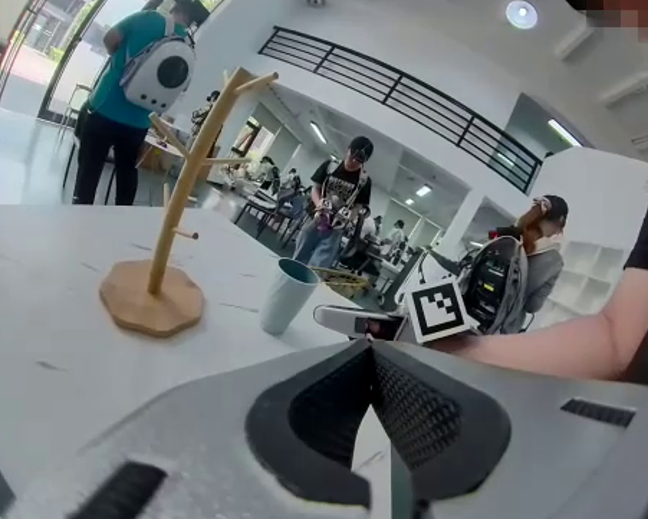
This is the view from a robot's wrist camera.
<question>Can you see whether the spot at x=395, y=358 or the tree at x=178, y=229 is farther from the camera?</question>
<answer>tree at x=178, y=229</answer>
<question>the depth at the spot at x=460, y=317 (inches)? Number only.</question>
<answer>8</answer>
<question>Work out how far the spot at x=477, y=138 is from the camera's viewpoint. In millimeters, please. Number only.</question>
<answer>2615</answer>
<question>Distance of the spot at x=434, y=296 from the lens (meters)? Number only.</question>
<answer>0.23</answer>
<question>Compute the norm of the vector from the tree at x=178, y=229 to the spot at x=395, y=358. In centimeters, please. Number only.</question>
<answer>30</answer>
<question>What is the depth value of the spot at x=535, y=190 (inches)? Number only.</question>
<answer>89</answer>
